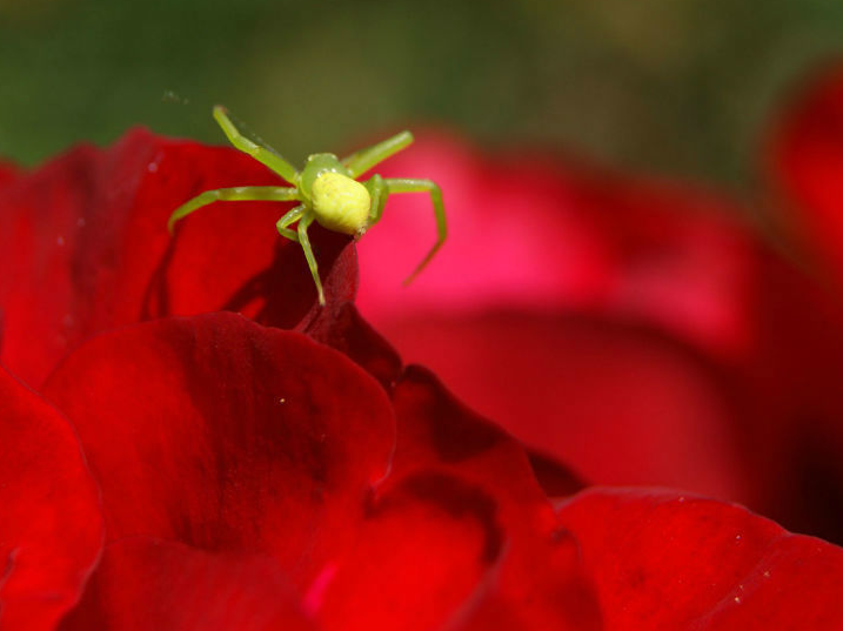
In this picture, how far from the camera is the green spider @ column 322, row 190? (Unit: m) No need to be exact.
0.12m

